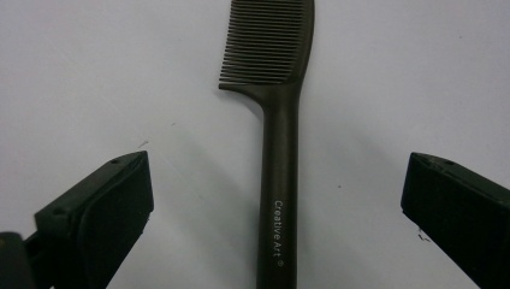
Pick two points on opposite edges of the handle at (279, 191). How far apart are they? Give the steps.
True size ≈ 1.7 cm
Edges: (261, 191), (296, 192)
Size in pixels = √((296 - 261)² + (192 - 191)²) = 35 px
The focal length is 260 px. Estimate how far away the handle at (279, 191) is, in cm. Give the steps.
Distance = focal length · true size / size in pixels = 260 · 1.7 / 35 = 12.6 cm
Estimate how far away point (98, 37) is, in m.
0.15
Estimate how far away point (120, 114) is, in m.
0.14
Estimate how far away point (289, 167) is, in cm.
13.1
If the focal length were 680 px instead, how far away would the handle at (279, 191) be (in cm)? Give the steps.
Distance = focal length · true size / size in pixels = 680 · 1.7 / 35 = 33.0 cm
